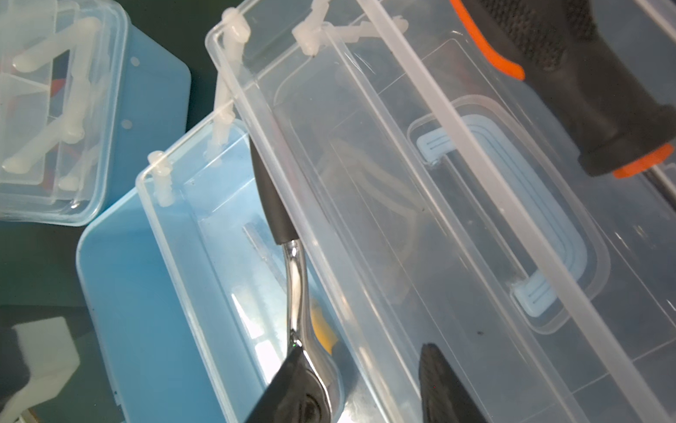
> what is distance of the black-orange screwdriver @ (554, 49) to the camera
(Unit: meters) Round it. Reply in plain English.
The camera is 0.08 metres from the black-orange screwdriver @ (554, 49).
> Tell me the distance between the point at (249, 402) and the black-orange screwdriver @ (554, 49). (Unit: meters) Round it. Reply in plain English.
Estimated: 0.26 metres.
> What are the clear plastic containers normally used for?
Storing and organizing items
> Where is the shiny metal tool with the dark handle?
It is lying in the light blue bin, next to the clear plastic container.
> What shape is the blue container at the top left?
It is a box shape with rounded corners.
